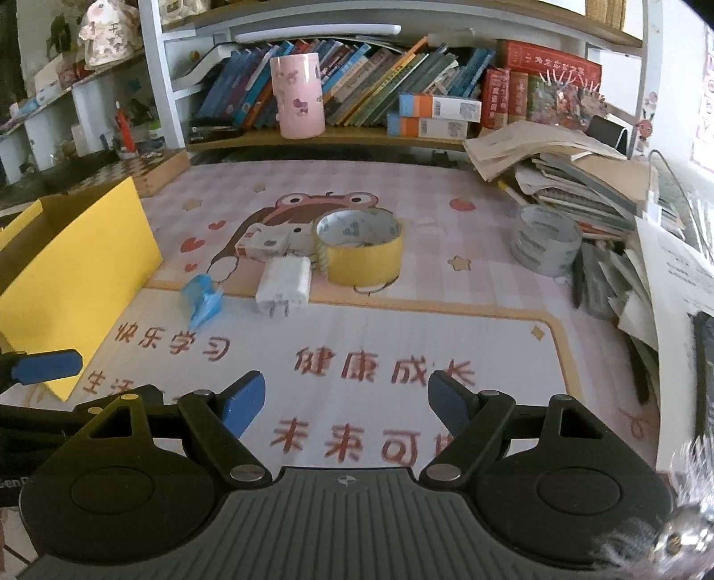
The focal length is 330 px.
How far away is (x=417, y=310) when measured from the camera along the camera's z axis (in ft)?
0.946

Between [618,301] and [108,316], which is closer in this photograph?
[618,301]

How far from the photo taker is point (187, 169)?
61.5 cm

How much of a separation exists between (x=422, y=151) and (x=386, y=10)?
0.333m

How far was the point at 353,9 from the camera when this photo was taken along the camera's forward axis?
0.507m

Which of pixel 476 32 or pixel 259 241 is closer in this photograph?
pixel 259 241

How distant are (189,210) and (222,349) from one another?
0.297 meters

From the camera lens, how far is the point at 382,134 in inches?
22.10

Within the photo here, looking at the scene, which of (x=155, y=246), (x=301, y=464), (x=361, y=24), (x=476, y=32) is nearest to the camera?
(x=301, y=464)

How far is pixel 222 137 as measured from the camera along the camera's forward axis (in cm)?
62.9

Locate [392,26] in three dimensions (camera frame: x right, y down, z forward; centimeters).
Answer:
(8.4, -47.6, 44.1)

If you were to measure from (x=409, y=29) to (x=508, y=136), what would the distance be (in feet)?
1.148

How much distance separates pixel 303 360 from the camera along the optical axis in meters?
0.256

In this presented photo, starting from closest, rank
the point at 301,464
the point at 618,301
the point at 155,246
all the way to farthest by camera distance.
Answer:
the point at 301,464
the point at 618,301
the point at 155,246

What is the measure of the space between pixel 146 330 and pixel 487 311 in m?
0.323

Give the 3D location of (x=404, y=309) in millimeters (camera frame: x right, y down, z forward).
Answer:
(53, 12, 291)

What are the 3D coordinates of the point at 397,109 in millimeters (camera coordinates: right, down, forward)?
(101, -353, 555)

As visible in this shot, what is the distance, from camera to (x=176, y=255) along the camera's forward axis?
1.232 feet

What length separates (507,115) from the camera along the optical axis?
54.3 cm

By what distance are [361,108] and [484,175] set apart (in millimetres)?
306

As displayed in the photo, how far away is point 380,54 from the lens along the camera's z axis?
1.652ft

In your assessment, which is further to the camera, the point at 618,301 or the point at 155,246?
the point at 155,246

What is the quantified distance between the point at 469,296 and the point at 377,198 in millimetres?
215
